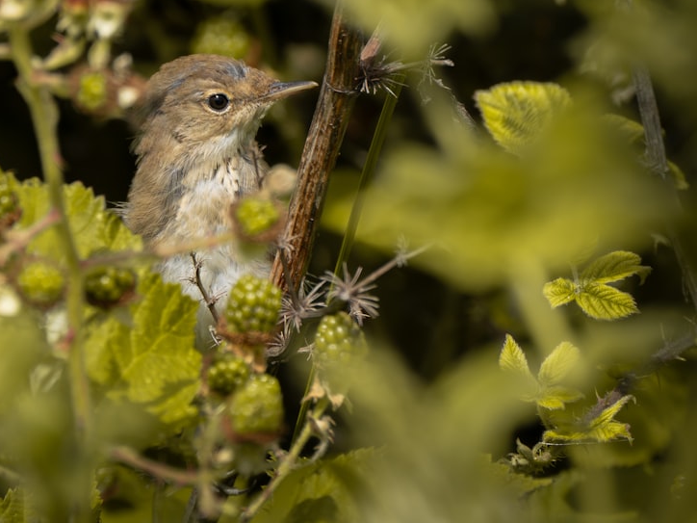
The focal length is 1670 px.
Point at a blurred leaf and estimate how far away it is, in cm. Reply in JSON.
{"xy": [504, 199], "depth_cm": 26.0}
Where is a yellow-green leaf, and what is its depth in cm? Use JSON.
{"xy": [520, 111], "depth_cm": 45.2}
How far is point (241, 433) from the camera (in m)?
0.377
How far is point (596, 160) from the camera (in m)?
0.253
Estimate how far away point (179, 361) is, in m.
0.423
